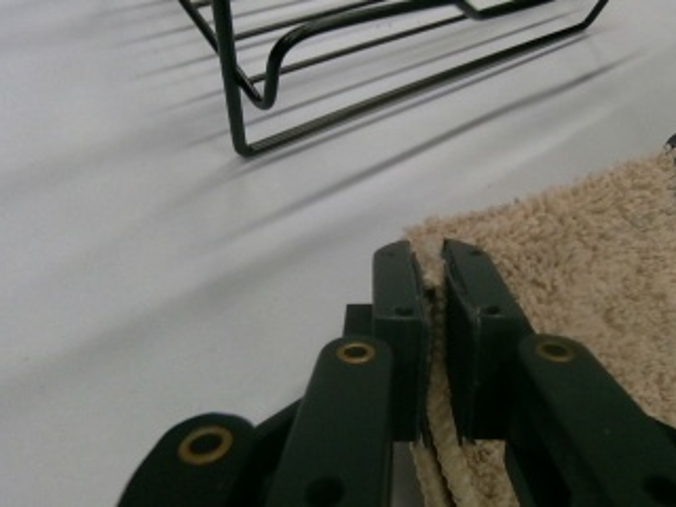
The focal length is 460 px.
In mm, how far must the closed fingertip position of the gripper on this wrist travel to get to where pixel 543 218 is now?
37

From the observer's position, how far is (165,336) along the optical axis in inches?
5.05

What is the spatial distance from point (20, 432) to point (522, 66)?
22.6 centimetres

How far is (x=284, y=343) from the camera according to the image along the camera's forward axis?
13.1 cm

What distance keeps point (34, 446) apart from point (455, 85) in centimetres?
18.7

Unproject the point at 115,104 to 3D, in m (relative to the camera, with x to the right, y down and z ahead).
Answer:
(-0.076, -0.051, 0.163)

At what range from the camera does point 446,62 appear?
0.654 ft

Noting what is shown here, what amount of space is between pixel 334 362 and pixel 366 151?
4.54 inches

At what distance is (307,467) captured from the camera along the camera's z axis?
50mm

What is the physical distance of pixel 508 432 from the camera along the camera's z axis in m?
0.073

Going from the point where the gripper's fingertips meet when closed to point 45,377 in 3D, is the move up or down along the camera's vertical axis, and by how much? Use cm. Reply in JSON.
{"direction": "down", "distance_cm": 2.4}

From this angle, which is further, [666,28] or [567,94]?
[666,28]

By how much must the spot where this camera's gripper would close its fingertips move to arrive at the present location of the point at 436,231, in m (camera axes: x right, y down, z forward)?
(0.003, -0.012, -0.005)

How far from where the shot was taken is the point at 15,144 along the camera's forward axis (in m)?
0.151

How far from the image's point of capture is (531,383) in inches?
2.37

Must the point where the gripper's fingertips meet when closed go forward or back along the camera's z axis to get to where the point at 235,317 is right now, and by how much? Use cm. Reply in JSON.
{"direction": "forward", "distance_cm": 2.2}

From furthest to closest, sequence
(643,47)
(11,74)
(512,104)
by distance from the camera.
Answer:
(643,47) > (512,104) > (11,74)

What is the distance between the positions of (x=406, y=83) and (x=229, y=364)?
13.2cm

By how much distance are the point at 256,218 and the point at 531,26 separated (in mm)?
177

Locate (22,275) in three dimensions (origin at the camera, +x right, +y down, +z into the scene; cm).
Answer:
(-8.6, 0.6, 13.2)

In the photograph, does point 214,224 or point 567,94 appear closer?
point 214,224

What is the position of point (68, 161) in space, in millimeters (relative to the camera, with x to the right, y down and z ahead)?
(-84, -29, 150)

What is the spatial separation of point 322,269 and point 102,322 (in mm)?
62

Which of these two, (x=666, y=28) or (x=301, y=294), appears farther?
(x=666, y=28)

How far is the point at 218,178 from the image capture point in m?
0.155

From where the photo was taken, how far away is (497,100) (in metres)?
0.192

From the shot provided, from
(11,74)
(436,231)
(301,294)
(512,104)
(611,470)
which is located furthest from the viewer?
(512,104)
